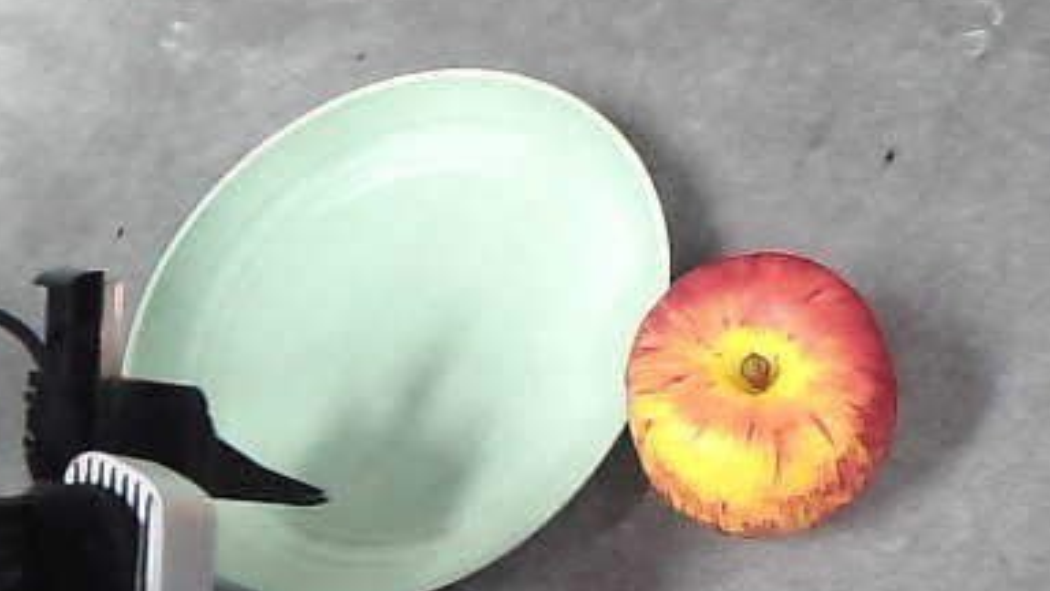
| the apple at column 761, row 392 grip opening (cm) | 6.4 |
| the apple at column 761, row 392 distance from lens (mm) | 302 |
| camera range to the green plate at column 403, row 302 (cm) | 43.7 |
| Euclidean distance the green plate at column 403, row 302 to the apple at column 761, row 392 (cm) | 16.8 |
